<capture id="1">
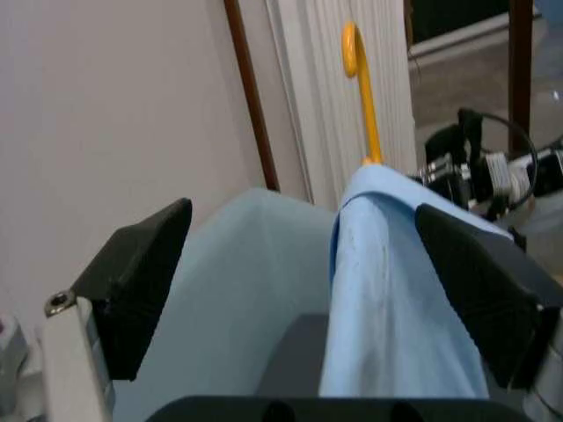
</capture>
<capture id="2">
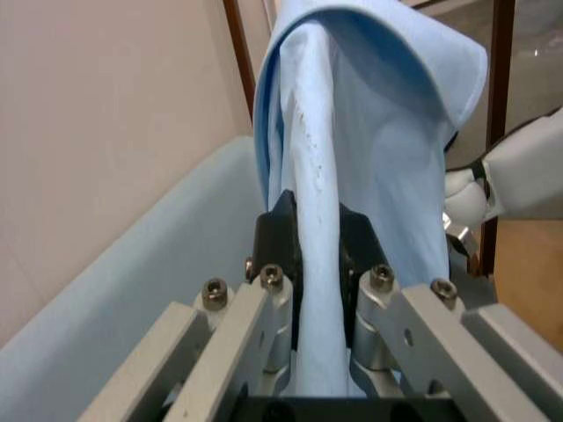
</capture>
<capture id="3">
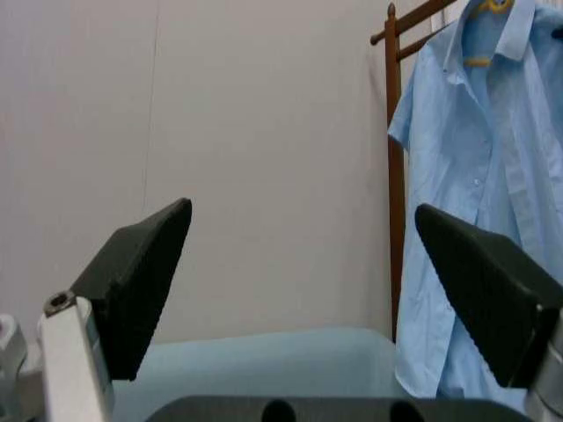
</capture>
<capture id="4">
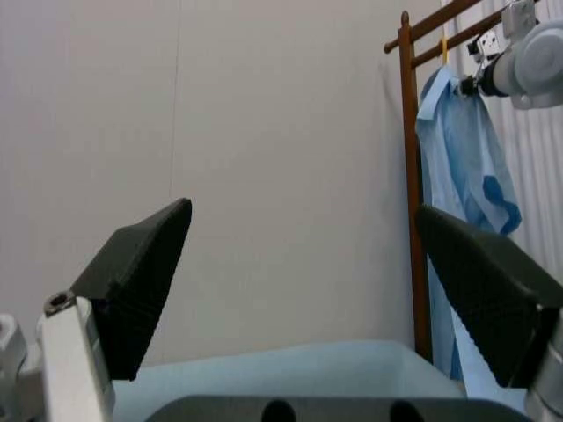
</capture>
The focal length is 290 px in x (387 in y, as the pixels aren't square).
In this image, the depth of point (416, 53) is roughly 94.5 cm.
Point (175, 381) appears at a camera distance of 54.4 cm.
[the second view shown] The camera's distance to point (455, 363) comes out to 6.2 cm.
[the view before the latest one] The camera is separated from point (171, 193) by 64.6 cm.
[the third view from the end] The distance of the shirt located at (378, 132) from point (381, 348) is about 10.9 cm.
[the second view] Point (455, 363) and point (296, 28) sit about 13.1 cm from each other.
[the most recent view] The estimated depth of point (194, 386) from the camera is 55.3 cm.
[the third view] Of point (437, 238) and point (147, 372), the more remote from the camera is point (147, 372).
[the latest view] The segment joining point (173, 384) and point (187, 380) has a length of 2.6 cm.
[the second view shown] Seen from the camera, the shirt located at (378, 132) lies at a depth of 17.3 cm.
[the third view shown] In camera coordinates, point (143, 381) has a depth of 51.2 cm.
